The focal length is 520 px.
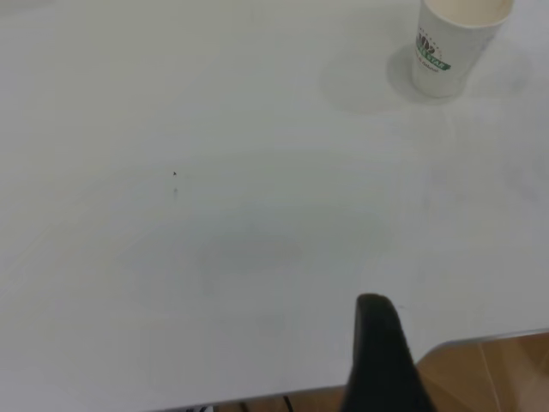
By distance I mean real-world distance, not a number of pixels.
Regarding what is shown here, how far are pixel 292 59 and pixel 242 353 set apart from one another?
337mm

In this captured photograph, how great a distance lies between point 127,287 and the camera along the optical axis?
49.2cm

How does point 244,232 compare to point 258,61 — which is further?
point 258,61

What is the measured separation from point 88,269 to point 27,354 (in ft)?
0.290

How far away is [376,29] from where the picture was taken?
627 mm

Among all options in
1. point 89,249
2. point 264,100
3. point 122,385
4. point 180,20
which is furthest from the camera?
point 180,20

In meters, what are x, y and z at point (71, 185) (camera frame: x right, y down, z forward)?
(-0.212, -0.027, 0.539)

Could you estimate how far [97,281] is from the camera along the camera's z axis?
0.495 metres

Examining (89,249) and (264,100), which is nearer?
(89,249)

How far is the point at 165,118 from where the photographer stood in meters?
0.574

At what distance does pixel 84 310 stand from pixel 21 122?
230 mm

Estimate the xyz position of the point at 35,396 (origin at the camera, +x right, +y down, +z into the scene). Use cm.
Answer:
(-20.8, 15.7, 45.1)

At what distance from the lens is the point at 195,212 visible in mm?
525

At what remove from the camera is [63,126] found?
57.0cm

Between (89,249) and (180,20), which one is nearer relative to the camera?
(89,249)

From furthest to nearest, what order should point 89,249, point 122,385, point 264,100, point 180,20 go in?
point 180,20 > point 264,100 > point 89,249 > point 122,385

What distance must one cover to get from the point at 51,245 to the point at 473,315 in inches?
15.81

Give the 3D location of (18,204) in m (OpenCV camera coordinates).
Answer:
(-0.261, -0.008, 0.530)

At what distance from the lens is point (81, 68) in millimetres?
604

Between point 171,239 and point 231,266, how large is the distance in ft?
0.214

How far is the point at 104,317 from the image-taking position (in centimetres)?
48.0

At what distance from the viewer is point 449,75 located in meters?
0.544
